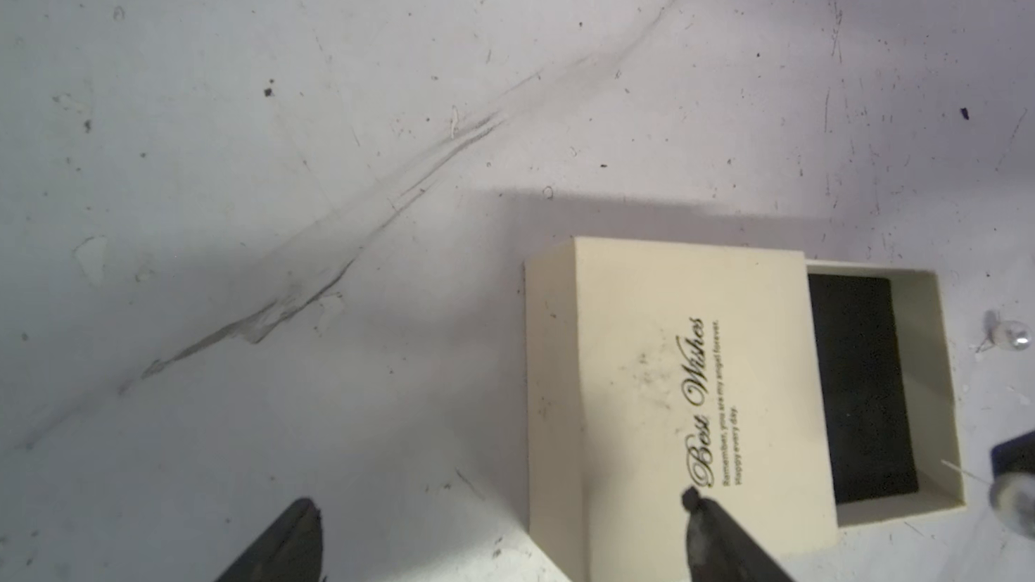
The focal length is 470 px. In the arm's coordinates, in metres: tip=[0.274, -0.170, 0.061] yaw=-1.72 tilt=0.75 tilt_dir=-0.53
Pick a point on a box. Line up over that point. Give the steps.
Box: at (739, 374)
Where the gripper would land: (461, 479)
Offset right in the image: about 0.069 m
Offset up in the image: about 0.028 m
Image right, in the arm's axes = (cos(yaw), sin(yaw)) = (cos(-1.72), sin(-1.72)) = (-0.149, -0.989)
Image up, in the arm's axes = (-sin(yaw), cos(yaw)) = (0.989, -0.149)
Move = offset right * image right + offset up * image up = 0.069 * (-0.149, -0.989) + 0.028 * (0.989, -0.149) = (0.017, -0.072) m
New position = tip + move = (0.274, -0.170) + (0.017, -0.072) = (0.291, -0.242) m
Length of the move = sqrt(0.017^2 + (-0.072)^2) = 0.074 m
Lined up before the move (within 0.02 m)? 0.074 >= 0.02, so no
